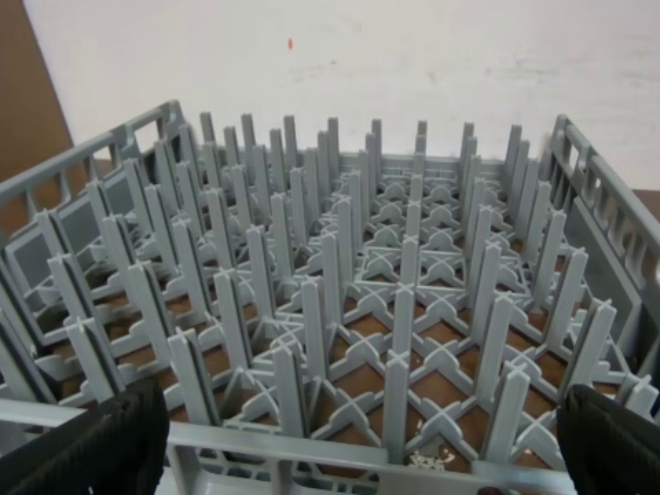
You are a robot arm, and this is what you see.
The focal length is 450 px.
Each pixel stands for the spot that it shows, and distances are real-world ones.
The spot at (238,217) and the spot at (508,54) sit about 14.3in from each other.
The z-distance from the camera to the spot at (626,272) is 11.8in.
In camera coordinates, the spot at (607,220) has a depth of 13.5in.
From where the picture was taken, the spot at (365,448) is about 6.5in away.
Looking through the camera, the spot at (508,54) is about 19.9in away.
